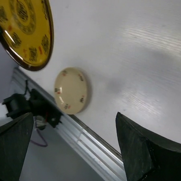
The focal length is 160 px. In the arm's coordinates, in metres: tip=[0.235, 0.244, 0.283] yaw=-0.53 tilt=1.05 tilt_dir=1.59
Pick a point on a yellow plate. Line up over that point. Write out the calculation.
Yellow plate: pixel (23, 28)
Spot straight below the gripper: (161, 100)
Error right in the picture ≈ -0.100 m
Error up in the picture ≈ 0.107 m
Picture right, in the arm's axes = (cos(yaw), sin(yaw)) = (cos(-0.53), sin(-0.53)) = (0.863, -0.506)
Picture up, in the arm's axes = (-sin(yaw), cos(yaw)) = (0.506, 0.863)
Move = error right × picture right + error up × picture up = -0.100 × (0.863, -0.506) + 0.107 × (0.506, 0.863) = (-0.032, 0.143) m
Target = tip + move = (0.235, 0.244) + (-0.032, 0.143) = (0.203, 0.387) m
Distance to move = √((-0.032)² + 0.143²) = 0.147 m
Lined up to begin with (within 0.02 m)? 0.147 ≥ 0.02, so no
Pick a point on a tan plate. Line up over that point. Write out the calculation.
Tan plate: pixel (71, 90)
Spot straight below the gripper: (161, 100)
Error right in the picture ≈ -0.275 m
Error up in the picture ≈ 0.022 m
Picture right, in the arm's axes = (cos(yaw), sin(yaw)) = (cos(-0.53), sin(-0.53)) = (0.863, -0.506)
Picture up, in the arm's axes = (-sin(yaw), cos(yaw)) = (0.506, 0.863)
Move = error right × picture right + error up × picture up = -0.275 × (0.863, -0.506) + 0.022 × (0.506, 0.863) = (-0.226, 0.158) m
Target = tip + move = (0.235, 0.244) + (-0.226, 0.158) = (0.009, 0.402) m
Distance to move = √((-0.226)² + 0.158²) = 0.276 m
Lined up to begin with (within 0.02 m)? 0.276 ≥ 0.02, so no
